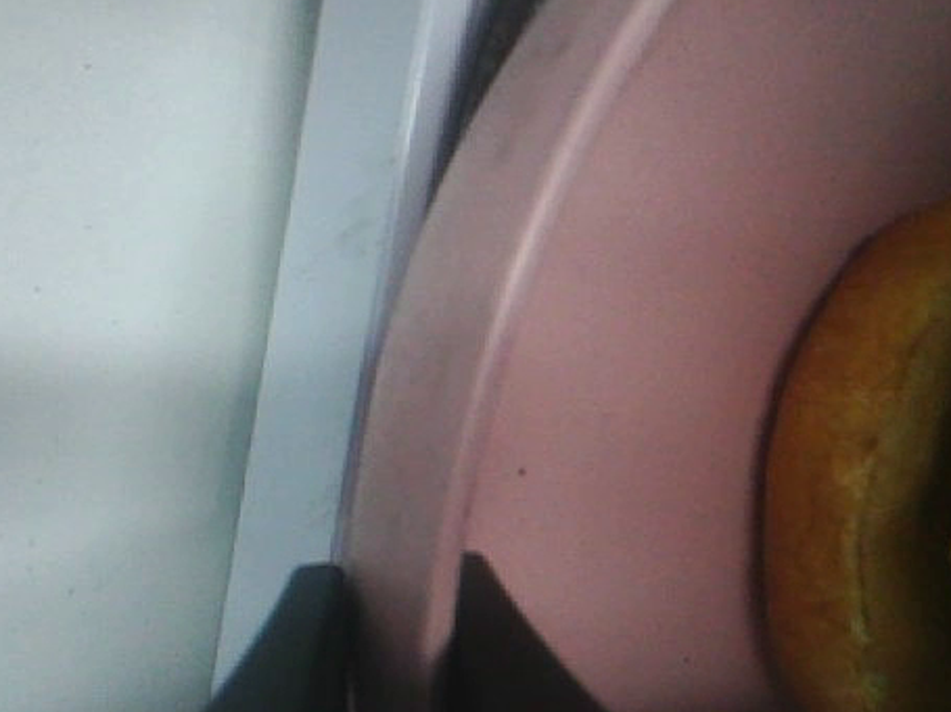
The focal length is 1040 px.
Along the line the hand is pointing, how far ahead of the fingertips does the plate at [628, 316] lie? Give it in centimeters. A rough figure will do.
Approx. 3 cm
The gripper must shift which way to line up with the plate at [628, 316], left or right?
Right
